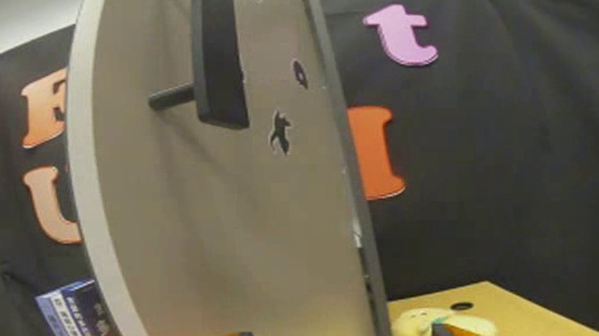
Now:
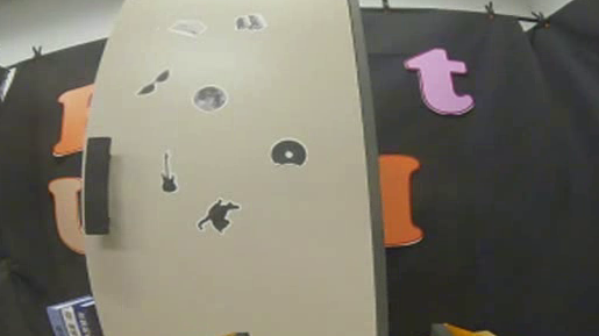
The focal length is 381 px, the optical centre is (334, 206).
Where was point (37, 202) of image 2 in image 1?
[15, 197]
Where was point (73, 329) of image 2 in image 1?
[66, 317]
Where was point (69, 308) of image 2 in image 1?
[57, 295]
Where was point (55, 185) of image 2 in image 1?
[29, 177]
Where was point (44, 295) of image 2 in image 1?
[37, 290]
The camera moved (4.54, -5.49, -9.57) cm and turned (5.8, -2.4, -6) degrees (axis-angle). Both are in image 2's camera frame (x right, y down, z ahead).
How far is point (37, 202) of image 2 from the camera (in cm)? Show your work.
Match in image 1: (15, 197)
Lens distortion: too large to triangulate
Depth ≈ 114.0 cm
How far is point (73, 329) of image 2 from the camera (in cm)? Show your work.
Match in image 1: (66, 317)
Lens distortion: too large to triangulate
Depth ≈ 72.1 cm
